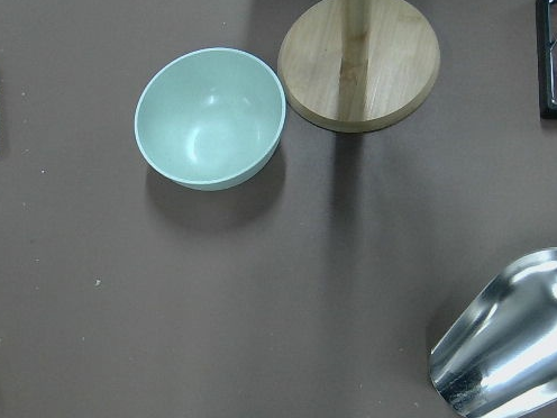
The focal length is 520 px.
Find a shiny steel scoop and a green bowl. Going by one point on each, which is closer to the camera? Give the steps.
Shiny steel scoop: pixel (518, 352), depth ≈ 38.5 cm
Green bowl: pixel (210, 112), depth ≈ 50.1 cm
Compare the depths: 38.5 < 50.1
Closer to the camera: shiny steel scoop
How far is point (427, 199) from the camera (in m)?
0.453
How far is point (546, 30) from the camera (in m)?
0.466
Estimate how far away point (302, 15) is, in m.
0.517
